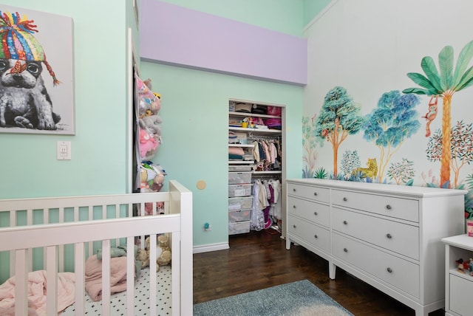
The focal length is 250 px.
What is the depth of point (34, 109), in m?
1.70
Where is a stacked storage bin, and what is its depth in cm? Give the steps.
Position in the image: (239, 198)
Endpoints: (239, 233), (240, 165)
Apparent size = √((240 - 239)² + (233 - 165)²) = 68 px
Physical size ≈ 99.6 cm
Depth = focal length × physical size / apparent size = 250 × 99.6 / 68 = 366.2 cm
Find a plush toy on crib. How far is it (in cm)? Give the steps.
Position in the image: (160, 252)
Endpoints: (141, 266), (168, 242)
Apparent size = √((168 - 141)² + (266 - 242)²) = 36 px
Physical size ≈ 28.5 cm
Depth = focal length × physical size / apparent size = 250 × 28.5 / 36 = 197.9 cm
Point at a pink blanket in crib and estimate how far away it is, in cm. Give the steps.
Position in the image: (97, 276)
Endpoints: (86, 284), (126, 267)
Apparent size = √((126 - 86)² + (284 - 267)²) = 43 px
Physical size ≈ 27.9 cm
Depth = focal length × physical size / apparent size = 250 × 27.9 / 43 = 162.2 cm
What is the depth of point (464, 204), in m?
1.99
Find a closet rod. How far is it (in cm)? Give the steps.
Position in the image: (262, 136)
Endpoints: (247, 136), (280, 138)
Apparent size = √((280 - 247)² + (138 - 136)²) = 33 px
Physical size ≈ 53.8 cm
Depth = focal length × physical size / apparent size = 250 × 53.8 / 33 = 407.6 cm
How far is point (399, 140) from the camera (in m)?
2.41
